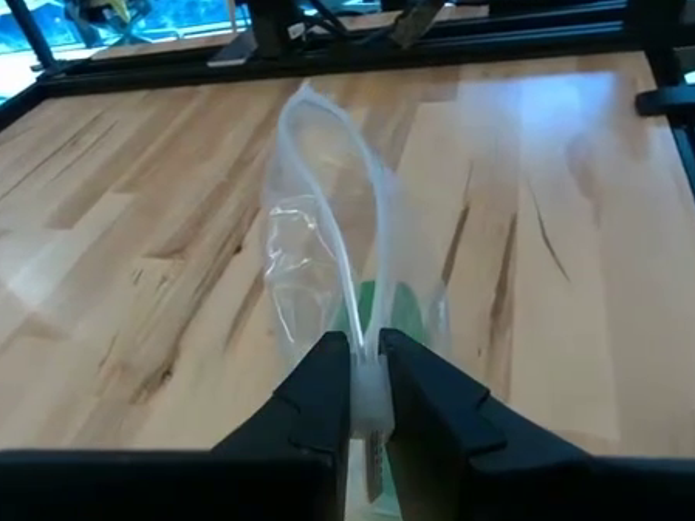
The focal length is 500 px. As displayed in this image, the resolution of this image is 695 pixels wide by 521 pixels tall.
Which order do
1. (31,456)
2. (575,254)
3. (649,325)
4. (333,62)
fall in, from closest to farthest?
(31,456)
(649,325)
(575,254)
(333,62)

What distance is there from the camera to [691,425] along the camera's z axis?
21.9 cm

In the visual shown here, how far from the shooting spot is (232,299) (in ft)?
1.042

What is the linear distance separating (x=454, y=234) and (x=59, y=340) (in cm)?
26.8

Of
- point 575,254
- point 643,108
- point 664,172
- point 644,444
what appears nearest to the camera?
point 644,444

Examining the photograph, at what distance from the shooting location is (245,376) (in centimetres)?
27.2

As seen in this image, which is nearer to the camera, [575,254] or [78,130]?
[575,254]

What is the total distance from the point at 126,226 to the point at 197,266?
100 millimetres

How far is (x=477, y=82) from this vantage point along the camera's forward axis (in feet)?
1.597

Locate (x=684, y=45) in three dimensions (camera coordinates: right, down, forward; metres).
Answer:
(0.296, -0.190, 0.469)

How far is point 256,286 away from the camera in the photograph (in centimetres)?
32.3

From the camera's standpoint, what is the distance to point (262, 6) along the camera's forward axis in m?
0.532

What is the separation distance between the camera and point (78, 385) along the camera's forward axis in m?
0.284

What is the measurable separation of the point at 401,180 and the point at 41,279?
0.945ft

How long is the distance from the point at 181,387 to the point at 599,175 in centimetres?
30.4

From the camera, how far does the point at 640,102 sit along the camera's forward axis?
408mm

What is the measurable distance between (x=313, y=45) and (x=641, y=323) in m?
0.467

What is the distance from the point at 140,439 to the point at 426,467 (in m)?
0.225

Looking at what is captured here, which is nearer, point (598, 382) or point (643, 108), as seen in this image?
point (598, 382)

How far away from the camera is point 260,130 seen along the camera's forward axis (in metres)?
0.488

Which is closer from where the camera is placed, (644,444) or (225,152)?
(644,444)

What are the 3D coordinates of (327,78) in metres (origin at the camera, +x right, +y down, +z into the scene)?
(-0.024, -0.202, 0.556)

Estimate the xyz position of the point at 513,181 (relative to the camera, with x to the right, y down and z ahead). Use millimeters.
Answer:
(115, -55, 364)
